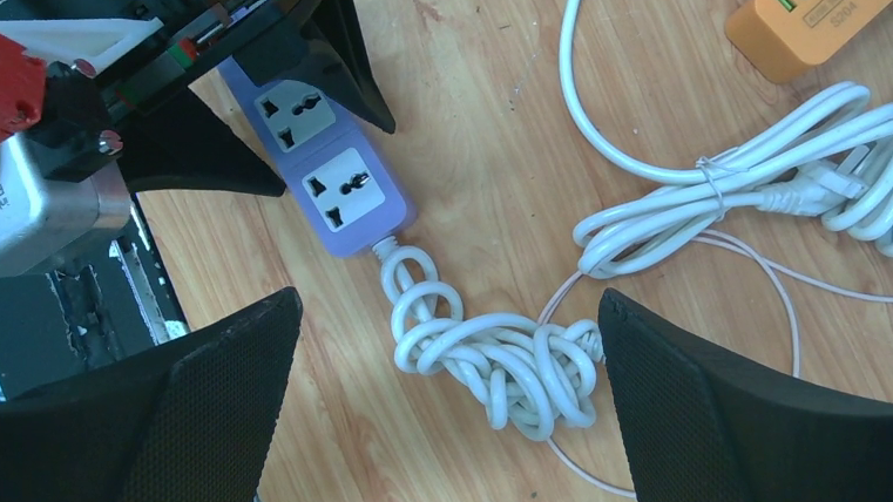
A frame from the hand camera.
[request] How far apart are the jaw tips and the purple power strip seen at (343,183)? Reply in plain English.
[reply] The distance separating the purple power strip seen at (343,183) from the fingertips is 13.6 cm.
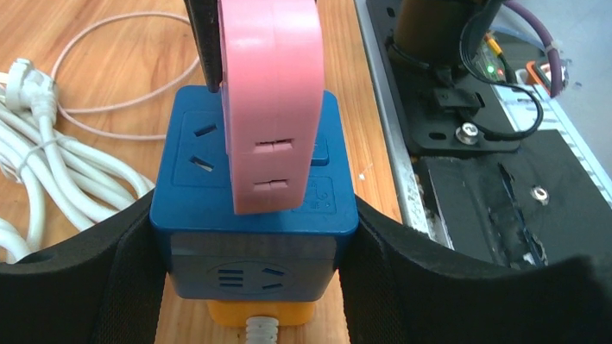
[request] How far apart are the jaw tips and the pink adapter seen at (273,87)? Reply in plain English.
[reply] The distance separating the pink adapter seen at (273,87) from the fingertips is 9.2 cm.
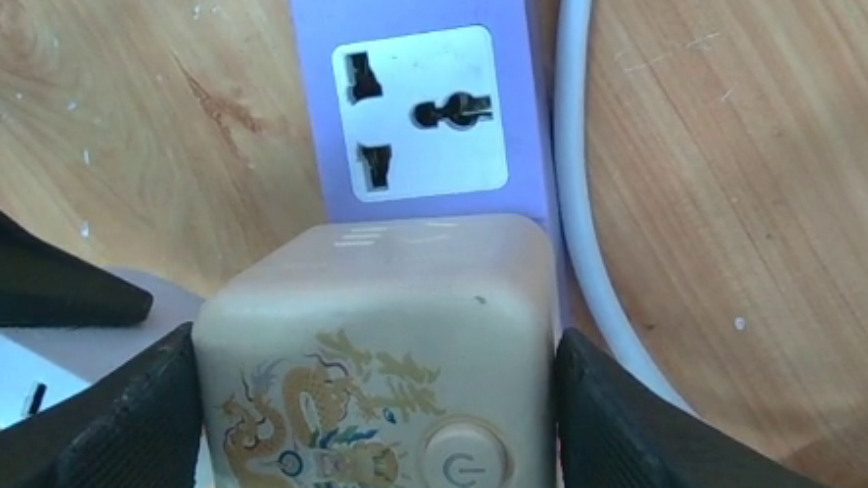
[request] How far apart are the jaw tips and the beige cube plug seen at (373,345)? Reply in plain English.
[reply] The distance separating the beige cube plug seen at (373,345) from the fingertips is 2.3 cm.
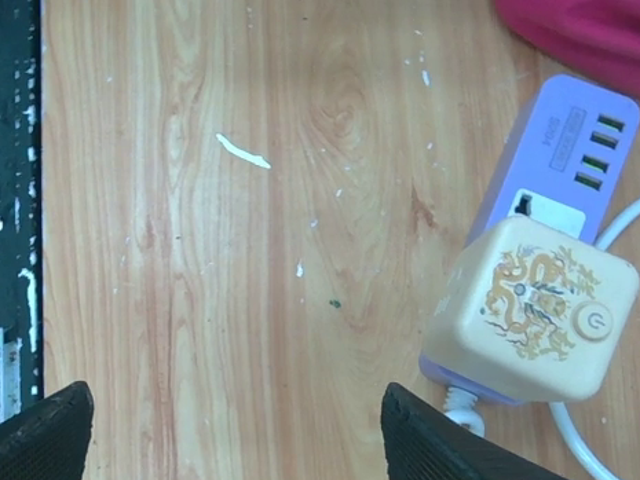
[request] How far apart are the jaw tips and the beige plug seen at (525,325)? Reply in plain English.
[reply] The distance separating the beige plug seen at (525,325) from the fingertips is 12.1 cm.
